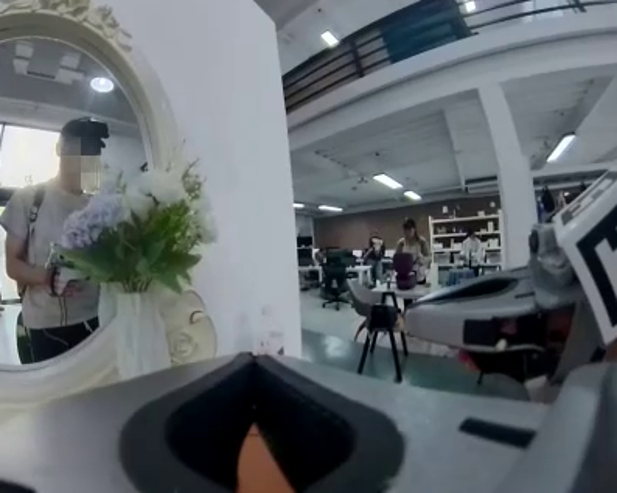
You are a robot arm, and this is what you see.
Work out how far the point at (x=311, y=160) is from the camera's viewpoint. 3.85 meters
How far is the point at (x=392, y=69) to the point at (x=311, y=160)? 1.96 meters
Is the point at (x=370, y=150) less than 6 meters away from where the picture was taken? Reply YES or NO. YES
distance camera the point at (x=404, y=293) 2.91 meters
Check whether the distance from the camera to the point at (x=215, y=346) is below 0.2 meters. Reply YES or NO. NO
